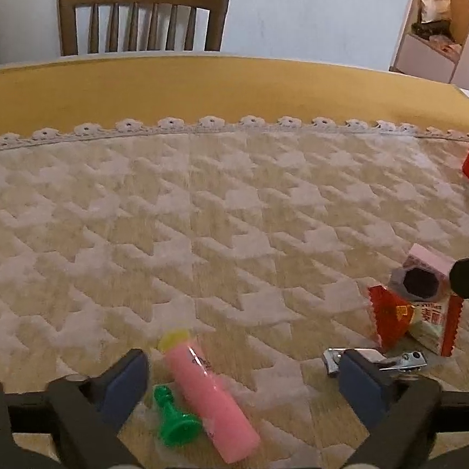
Is the yellow cloth at <62, 95> or the pink tube the nearer one?
pink tube
Give me the direct distance from the pink tube at <227, 427> to the yellow cloth at <62, 95>. I need it in cm. Roughly is fine. Just the number.
34
